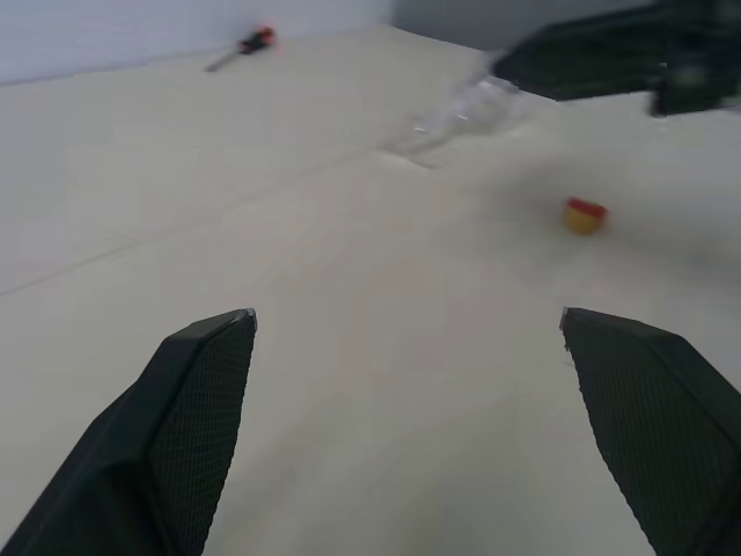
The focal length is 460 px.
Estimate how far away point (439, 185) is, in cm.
36.5
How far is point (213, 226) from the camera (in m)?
0.307
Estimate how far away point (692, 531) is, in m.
0.063
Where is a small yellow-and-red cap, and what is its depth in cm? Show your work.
Location: (585, 216)
Edges: (563, 212), (603, 223)
Size in the image = sqrt((603 - 563)**2 + (223 - 212)**2) = 41 px
Physical size ~ 2.7 cm
Distance from the camera = focal length * physical size / size in the image = 460 * 2.7 / 41 = 30.3 cm
